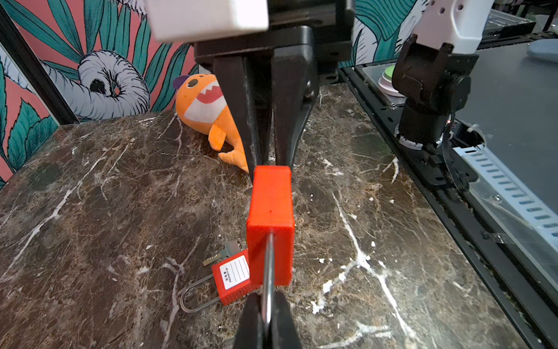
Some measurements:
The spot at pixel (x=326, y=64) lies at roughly 16.8 centimeters from the camera.
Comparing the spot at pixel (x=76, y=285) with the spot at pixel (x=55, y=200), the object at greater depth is the spot at pixel (x=55, y=200).
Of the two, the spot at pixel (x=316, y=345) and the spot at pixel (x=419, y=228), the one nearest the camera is the spot at pixel (x=316, y=345).
